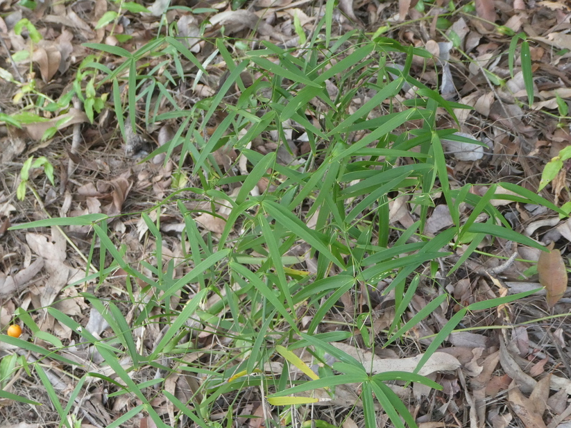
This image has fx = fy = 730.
The true length of the large withered leaf at pixel (552, 275), not its pixel size, is 57 mm.
The estimated width of the large withered leaf at pixel (552, 275) is 27 mm.
From where the picture was taken, the large withered leaf at pixel (552, 275) is about 705 mm away.
